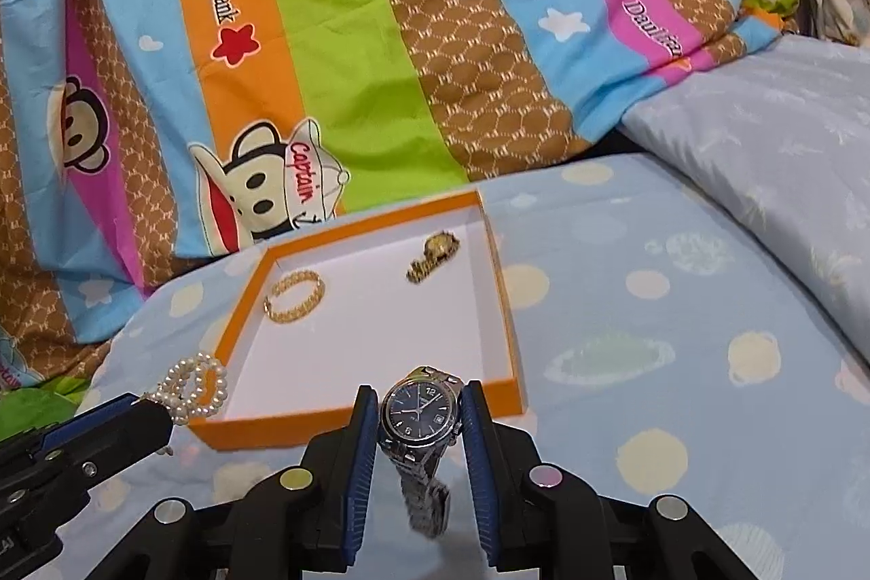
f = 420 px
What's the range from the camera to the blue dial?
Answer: ~4.7 in.
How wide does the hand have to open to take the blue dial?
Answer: ~0.7 in.
